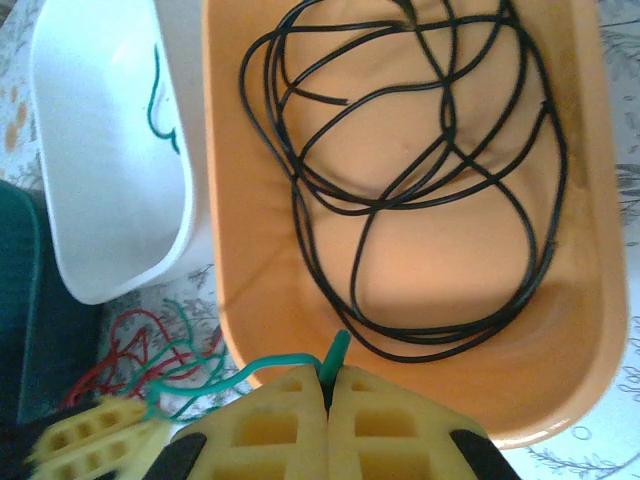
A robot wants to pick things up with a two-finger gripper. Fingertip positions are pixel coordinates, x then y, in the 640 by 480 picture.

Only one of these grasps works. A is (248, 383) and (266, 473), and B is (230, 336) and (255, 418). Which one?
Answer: B

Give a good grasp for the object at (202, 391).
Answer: [[221, 359], [232, 403]]

